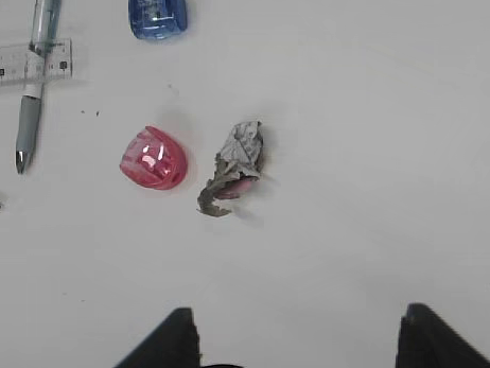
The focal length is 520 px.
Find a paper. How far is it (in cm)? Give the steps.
Position in the image: (240, 157)
Edge pixels: (216, 216), (257, 120)
Size in pixels = sqrt((257 - 216)^2 + (216 - 120)^2) = 104 px
Real size ≈ 6.8 cm
Depth = focal length * real size / size in pixels = 520 * 6.8 / 104 = 34.0 cm
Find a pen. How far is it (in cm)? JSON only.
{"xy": [47, 9], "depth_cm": 37.6}
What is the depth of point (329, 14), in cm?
34.4
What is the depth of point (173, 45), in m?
0.365
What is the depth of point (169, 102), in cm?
36.4
